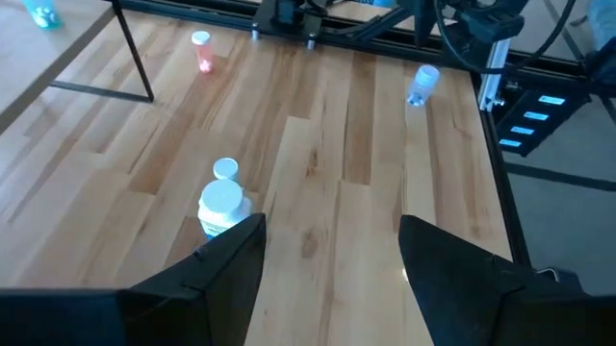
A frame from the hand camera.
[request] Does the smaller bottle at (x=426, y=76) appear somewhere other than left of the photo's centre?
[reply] yes
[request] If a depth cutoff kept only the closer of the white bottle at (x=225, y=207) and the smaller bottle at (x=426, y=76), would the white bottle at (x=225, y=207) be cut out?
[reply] no
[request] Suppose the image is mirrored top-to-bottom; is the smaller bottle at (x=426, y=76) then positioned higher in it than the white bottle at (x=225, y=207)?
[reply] no
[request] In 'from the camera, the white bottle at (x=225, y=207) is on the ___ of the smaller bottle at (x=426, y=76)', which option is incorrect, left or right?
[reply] right
